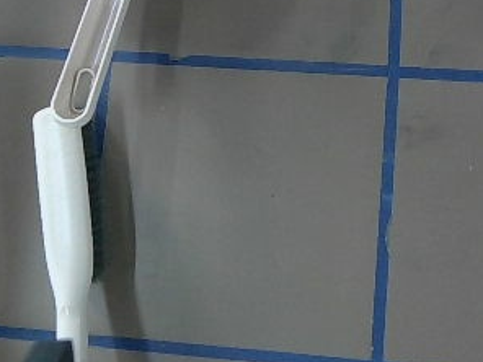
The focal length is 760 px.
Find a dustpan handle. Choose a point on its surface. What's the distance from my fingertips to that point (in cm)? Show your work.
Where the fingertips would meet: pixel (302, 353), depth ≈ 16.0 cm
Dustpan handle: pixel (85, 70), depth ≈ 57.6 cm
Ahead = object depth - fingertip depth = 57.6 - 16.0 = 41.6 cm
Right of the fingertips ≈ -13.4 cm
Down from the fingertips ≈ -6.5 cm
Distance = √(ahead² + right² + down²) = √(41.6² + (-13.4)² + (-6.5)²) = 44.2 cm
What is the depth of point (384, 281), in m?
0.610
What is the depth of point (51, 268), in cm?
58.0
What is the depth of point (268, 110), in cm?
63.7
